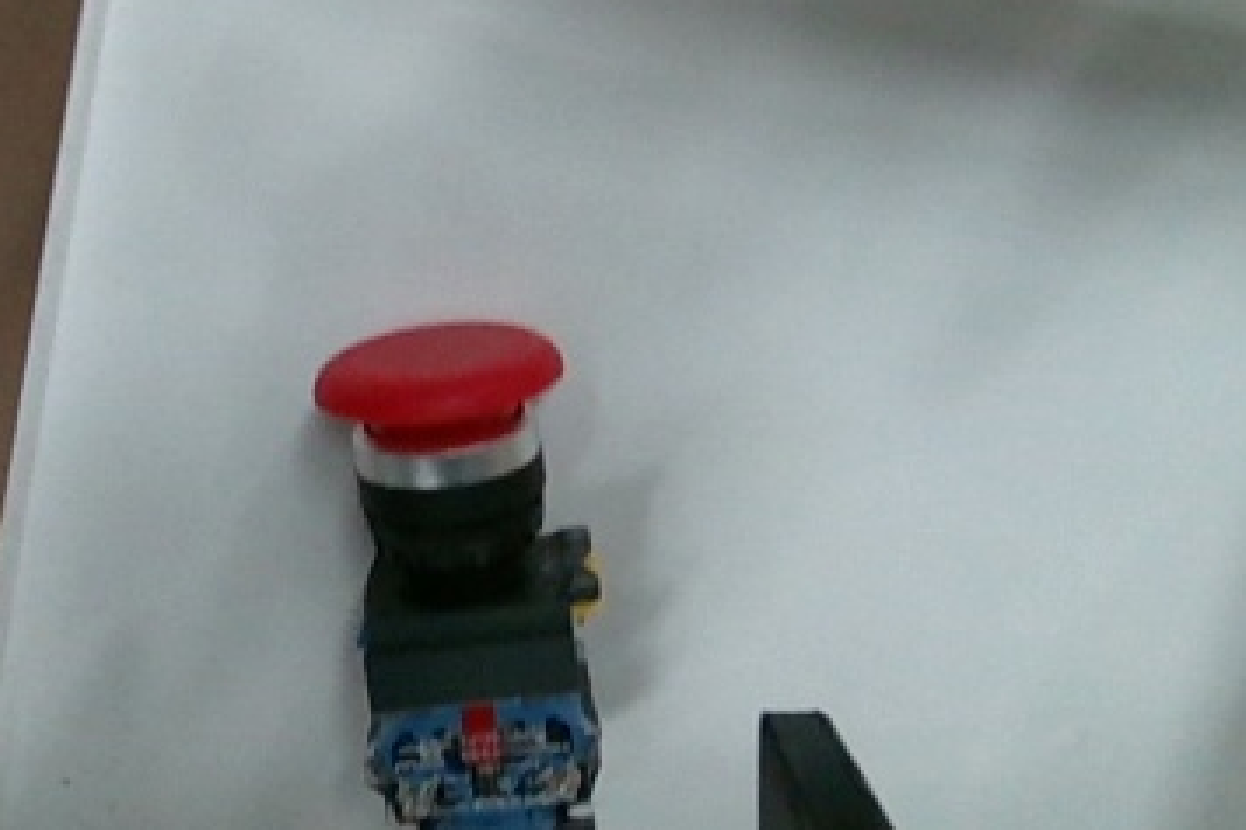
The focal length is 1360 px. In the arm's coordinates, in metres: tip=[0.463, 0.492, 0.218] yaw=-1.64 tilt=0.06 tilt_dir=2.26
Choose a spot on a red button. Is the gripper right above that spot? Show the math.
Red button: at (428, 386)
Going straight down, the gripper lands at: (414, 458)
Offset right in the image ~ 0.003 m
Offset up in the image ~ 0.015 m
Image right, in the arm's axes = (cos(yaw), sin(yaw)) = (cos(-1.64), sin(-1.64)) = (-0.069, -0.998)
Image up, in the arm's axes = (-sin(yaw), cos(yaw)) = (0.998, -0.069)
Move = offset right * image right + offset up * image up = 0.003 * (-0.069, -0.998) + 0.015 * (0.998, -0.069) = (0.015, -0.004) m
Target = tip + move = (0.463, 0.492) + (0.015, -0.004) = (0.478, 0.488) m
Length of the move = sqrt(0.015**2 + (-0.004)**2) = 0.016 m
Lined up (within 0.02 m)? 0.016 < 0.02, so yes
